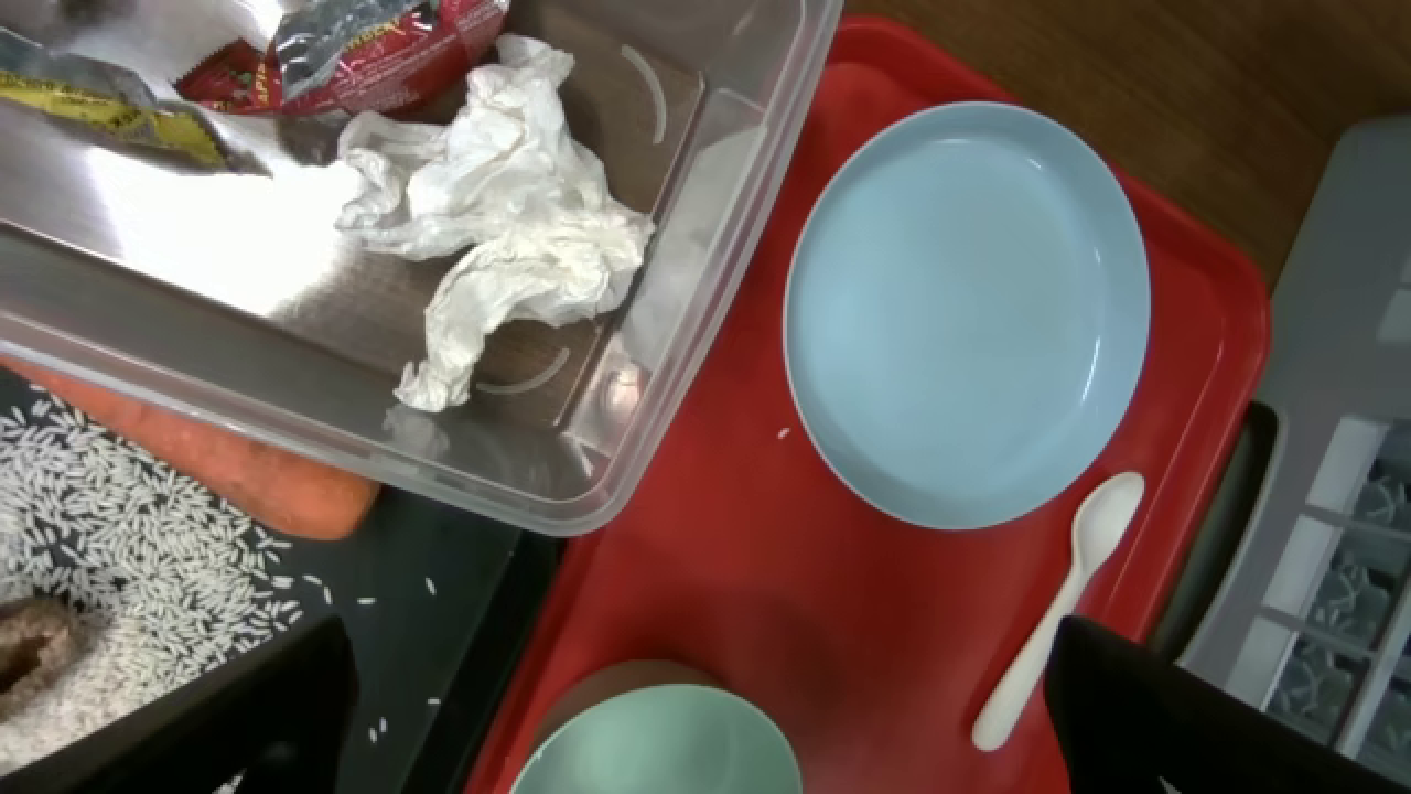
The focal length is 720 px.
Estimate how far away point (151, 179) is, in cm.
24.1
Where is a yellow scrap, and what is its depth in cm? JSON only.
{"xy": [91, 98], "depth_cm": 19.3}
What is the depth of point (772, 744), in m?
0.295
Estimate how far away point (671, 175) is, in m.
0.287
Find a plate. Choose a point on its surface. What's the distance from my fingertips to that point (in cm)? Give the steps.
Where the fingertips would meet: at (699, 652), depth ≈ 9.5 cm
Plate: at (964, 309), depth ≈ 33.0 cm
Ahead = object depth - fingertip depth = 33.0 - 9.5 = 23.5 cm
Right of the fingertips ≈ 12.0 cm
Down from the fingertips ≈ -7.5 cm
Total distance = sqrt(ahead^2 + right^2 + down^2) = sqrt(23.5^2 + 12.0^2 + (-7.5)^2) = 27.4 cm
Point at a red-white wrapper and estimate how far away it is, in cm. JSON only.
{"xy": [334, 34], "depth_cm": 20.6}
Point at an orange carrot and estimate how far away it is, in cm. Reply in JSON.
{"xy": [219, 453], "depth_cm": 22.5}
